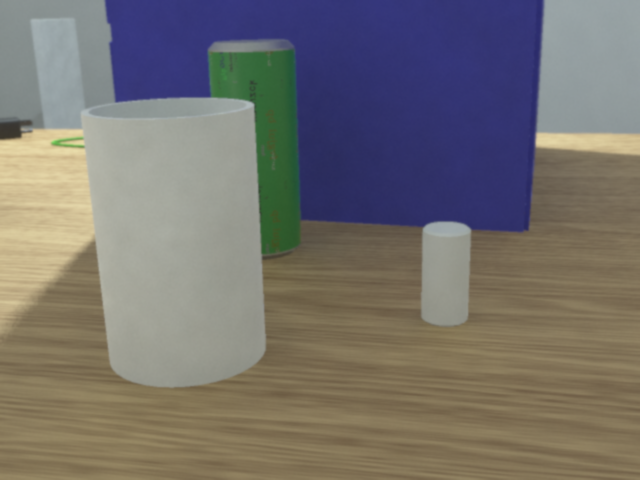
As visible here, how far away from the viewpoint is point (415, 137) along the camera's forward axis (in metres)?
0.522

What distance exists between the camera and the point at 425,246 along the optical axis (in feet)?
1.194

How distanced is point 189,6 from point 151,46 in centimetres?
4.3

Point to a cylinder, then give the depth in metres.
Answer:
(445, 273), 0.360 metres

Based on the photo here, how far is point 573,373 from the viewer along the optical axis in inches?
12.60

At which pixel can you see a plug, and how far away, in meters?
(13, 128), 0.971 meters

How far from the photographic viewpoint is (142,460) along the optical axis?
265 millimetres

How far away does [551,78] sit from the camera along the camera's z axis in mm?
3217

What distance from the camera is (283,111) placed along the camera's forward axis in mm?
453

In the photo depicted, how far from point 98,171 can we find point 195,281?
5.9cm

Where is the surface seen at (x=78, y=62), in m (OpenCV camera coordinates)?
(-1.049, -0.771, 3.251)

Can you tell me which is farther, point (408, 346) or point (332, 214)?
point (332, 214)

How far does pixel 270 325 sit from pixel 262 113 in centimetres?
13.7

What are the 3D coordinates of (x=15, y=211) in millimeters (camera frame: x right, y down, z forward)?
(-249, -23, 611)

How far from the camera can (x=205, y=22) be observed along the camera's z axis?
541 millimetres

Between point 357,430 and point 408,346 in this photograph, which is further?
point 408,346

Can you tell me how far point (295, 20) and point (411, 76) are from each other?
90 millimetres

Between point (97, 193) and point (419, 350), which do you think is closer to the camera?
point (97, 193)

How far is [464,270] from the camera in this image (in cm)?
36.3
